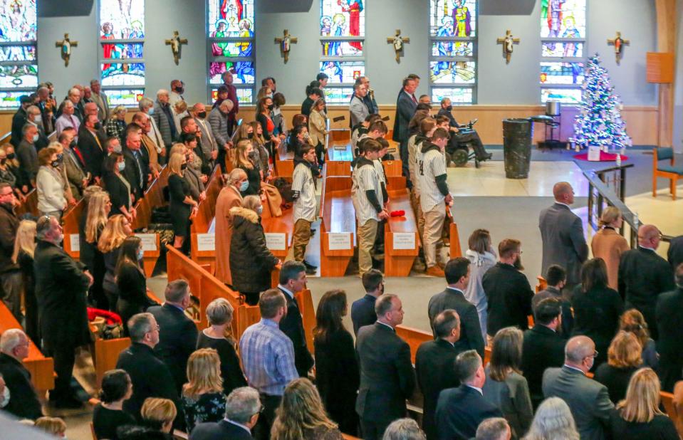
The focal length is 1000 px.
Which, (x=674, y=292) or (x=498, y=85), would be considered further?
(x=498, y=85)

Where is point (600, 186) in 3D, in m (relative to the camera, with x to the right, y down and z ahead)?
(2.87, -0.37, 11.09)

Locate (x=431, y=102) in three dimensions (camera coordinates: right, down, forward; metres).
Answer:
(1.81, -2.34, 20.00)

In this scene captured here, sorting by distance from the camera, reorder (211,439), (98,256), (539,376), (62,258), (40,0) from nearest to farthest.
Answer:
(211,439)
(539,376)
(62,258)
(98,256)
(40,0)

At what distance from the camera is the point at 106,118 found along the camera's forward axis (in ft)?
51.2

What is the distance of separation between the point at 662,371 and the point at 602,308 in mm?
665

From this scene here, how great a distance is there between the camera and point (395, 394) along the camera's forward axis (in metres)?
5.79

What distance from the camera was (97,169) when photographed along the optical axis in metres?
11.9

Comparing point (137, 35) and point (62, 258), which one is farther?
point (137, 35)

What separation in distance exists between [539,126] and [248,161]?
32.8 ft

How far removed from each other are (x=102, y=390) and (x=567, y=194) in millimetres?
4716

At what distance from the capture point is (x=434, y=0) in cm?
2016

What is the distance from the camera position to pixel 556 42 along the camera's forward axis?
20125 millimetres

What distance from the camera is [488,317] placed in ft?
23.9

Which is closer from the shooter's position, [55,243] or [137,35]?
[55,243]

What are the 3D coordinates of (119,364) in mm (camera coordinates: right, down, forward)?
(-1268, 823, 5711)

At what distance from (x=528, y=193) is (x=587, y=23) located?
643 centimetres

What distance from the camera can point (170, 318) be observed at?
6.34m

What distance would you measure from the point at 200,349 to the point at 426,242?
5910 millimetres

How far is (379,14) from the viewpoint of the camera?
19.8 metres

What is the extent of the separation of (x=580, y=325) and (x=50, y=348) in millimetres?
3853

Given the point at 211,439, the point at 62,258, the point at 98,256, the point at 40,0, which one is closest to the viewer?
the point at 211,439

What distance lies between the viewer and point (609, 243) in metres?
7.96
